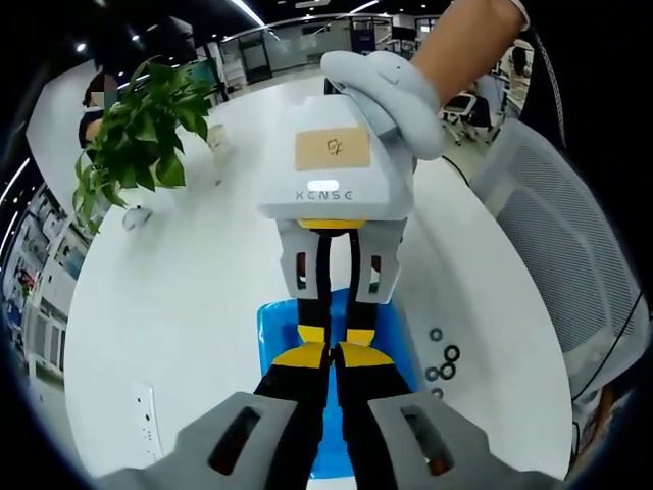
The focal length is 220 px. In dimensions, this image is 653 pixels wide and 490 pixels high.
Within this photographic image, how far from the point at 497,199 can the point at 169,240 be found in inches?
25.12

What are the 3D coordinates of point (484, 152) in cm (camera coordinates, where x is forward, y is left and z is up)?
(165.5, -158.2, 95.9)

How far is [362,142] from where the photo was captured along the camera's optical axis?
6.6 centimetres

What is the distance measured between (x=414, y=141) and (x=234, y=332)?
0.261 metres

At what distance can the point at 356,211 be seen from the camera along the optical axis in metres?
0.072

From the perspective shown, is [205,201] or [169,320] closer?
[169,320]

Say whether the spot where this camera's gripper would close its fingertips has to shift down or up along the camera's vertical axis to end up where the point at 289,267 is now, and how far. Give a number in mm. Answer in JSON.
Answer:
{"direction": "up", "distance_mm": 43}

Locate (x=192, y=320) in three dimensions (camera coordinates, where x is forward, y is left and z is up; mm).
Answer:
(241, 192, -103)

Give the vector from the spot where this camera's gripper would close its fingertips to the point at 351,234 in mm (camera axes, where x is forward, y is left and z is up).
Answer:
(30, -11, 66)

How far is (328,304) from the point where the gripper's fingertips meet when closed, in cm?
4.4

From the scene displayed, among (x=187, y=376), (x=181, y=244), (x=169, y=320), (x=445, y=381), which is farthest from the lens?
(x=181, y=244)

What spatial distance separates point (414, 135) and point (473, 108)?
2.330 m

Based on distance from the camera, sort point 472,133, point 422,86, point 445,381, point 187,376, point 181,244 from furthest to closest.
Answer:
point 472,133 → point 181,244 → point 187,376 → point 445,381 → point 422,86

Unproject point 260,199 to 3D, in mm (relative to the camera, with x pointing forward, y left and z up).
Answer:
(77, 26, 17)

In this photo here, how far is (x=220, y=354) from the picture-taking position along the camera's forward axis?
21.2 centimetres

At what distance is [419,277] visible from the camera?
24.3 centimetres

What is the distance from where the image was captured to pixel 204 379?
192 mm

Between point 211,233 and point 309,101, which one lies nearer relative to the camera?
point 309,101

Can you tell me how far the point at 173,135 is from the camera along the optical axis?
0.968 feet

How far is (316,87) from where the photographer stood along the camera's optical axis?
890mm

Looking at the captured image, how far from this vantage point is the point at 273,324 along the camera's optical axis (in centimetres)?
19.4

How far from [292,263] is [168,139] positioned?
37.1cm

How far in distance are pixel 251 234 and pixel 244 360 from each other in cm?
18.9

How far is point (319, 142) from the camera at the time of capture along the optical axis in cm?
6.8

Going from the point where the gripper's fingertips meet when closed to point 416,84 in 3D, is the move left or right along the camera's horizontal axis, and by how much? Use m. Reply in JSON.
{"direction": "right", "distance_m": 0.026}

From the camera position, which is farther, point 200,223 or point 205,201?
point 205,201

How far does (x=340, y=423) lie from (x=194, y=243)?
1.148ft
